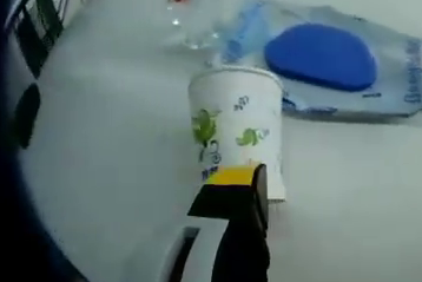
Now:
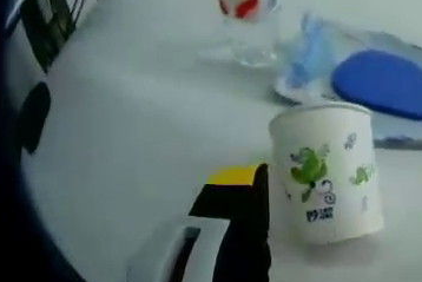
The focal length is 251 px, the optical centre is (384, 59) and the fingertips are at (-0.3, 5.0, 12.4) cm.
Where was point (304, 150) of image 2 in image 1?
[202, 112]
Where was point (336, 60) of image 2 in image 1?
[271, 35]
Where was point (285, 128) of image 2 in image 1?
[194, 93]
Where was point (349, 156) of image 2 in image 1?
[239, 117]
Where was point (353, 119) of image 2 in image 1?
[248, 82]
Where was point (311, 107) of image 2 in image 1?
[212, 72]
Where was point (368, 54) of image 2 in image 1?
[304, 28]
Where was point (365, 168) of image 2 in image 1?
[255, 130]
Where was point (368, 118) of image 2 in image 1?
[272, 83]
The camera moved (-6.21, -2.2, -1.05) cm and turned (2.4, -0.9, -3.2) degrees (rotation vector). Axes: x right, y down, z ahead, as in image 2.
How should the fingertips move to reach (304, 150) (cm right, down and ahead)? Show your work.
Same point in image 1: (202, 112)
Lens distortion: too large to triangulate
Depth by eye ≈ 13.0 cm
Right of the camera ≈ -4.5 cm
Down from the camera ≈ 5.2 cm
From the fingertips = (right, down, depth) - fingertips = (-4.5, 5.2, 13.0) - (-0.3, 5.0, 12.4) = (-4.2, 0.2, 0.6) cm
Between the fingers? maybe
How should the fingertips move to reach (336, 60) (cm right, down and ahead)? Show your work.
Same point in image 1: (271, 35)
Lens distortion: too large to triangulate
Depth by eye ≈ 25.4 cm
Right of the camera ≈ -5.0 cm
Down from the camera ≈ 0.2 cm
From the fingertips = (right, down, depth) - fingertips = (-5.0, 0.2, 25.4) - (-0.3, 5.0, 12.4) = (-4.7, -4.8, 13.0) cm
Between the fingers? no
